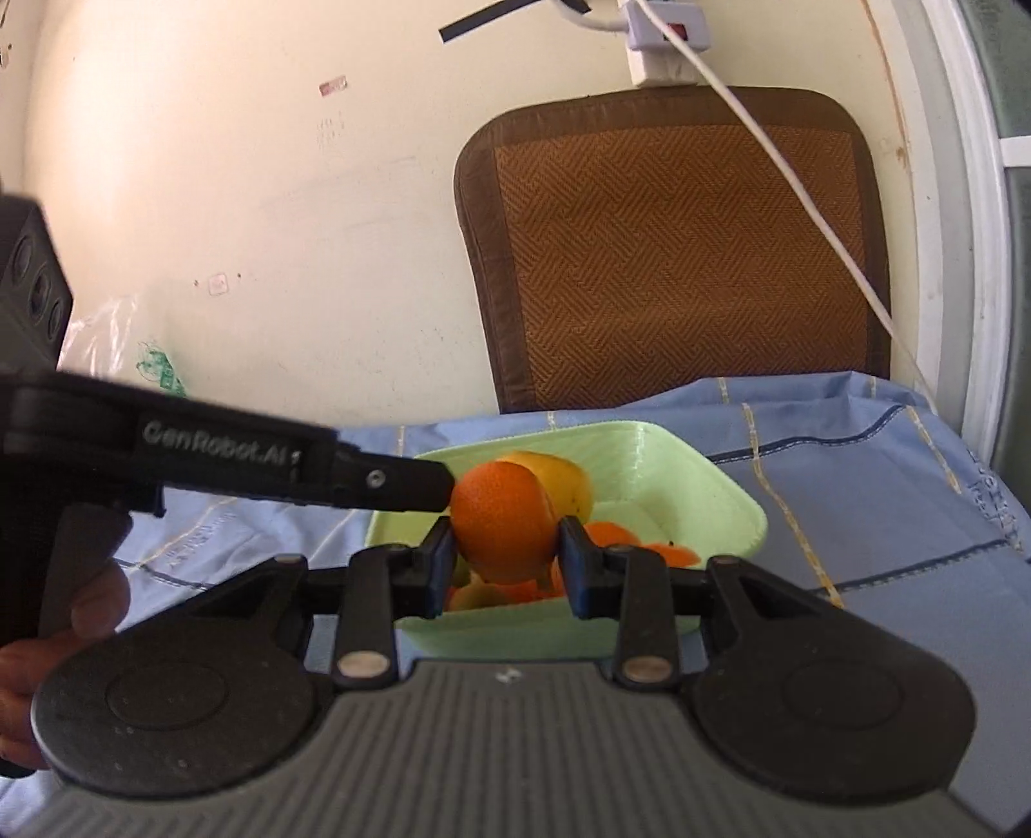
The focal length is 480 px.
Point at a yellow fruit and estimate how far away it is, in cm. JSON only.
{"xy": [567, 484], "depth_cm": 24.7}
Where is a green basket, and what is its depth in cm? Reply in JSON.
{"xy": [656, 487], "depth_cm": 28.6}
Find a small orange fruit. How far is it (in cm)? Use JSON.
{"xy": [502, 516], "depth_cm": 13.2}
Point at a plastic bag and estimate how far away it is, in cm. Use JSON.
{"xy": [113, 344], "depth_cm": 48.4}
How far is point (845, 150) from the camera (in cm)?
29.6
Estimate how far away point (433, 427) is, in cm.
47.0
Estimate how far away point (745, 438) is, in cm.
33.7
